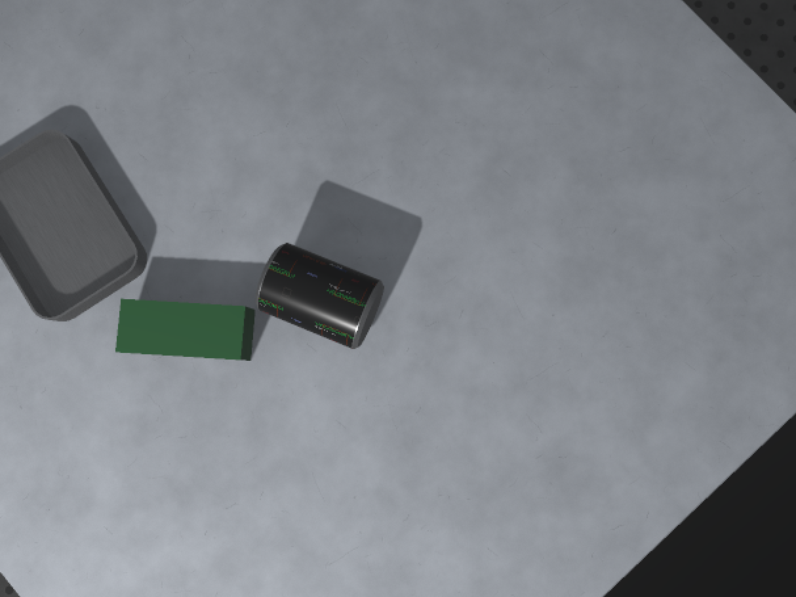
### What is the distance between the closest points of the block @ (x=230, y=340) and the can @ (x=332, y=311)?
12 mm

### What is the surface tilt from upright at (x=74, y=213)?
90°

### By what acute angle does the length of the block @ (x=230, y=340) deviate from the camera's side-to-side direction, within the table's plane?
4°

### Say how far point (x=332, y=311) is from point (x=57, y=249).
322 mm

